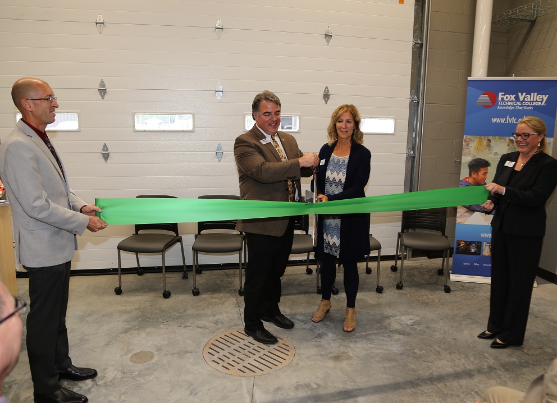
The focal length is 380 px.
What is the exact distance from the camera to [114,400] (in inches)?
101

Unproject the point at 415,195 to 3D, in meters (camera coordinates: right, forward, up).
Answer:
(1.11, 3.07, 0.05)

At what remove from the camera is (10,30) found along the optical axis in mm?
4543

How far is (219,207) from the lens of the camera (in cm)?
274

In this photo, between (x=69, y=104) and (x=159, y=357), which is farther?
(x=69, y=104)

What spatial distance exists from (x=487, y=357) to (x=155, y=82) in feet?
15.3

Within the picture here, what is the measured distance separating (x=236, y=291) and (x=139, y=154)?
2.19m

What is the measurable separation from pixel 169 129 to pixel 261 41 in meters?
1.69

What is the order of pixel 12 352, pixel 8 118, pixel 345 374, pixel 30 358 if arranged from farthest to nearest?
1. pixel 8 118
2. pixel 345 374
3. pixel 30 358
4. pixel 12 352

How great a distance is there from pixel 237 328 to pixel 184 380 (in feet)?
2.85

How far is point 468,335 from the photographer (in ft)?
11.4

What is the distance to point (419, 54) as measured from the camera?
557 cm

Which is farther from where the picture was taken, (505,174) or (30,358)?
(505,174)

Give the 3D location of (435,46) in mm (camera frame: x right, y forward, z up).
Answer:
(2288, 5527, 2247)

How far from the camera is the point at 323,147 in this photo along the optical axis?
351 cm

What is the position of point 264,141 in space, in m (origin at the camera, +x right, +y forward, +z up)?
(-0.11, 3.04, 0.48)

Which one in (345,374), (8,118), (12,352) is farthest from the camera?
(8,118)

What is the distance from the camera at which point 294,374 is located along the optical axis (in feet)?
9.36

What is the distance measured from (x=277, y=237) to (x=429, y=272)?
3021mm

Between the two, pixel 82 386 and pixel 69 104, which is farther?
pixel 69 104

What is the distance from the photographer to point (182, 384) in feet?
8.98

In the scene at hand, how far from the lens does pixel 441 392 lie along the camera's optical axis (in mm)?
2652

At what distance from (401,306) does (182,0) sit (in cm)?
449
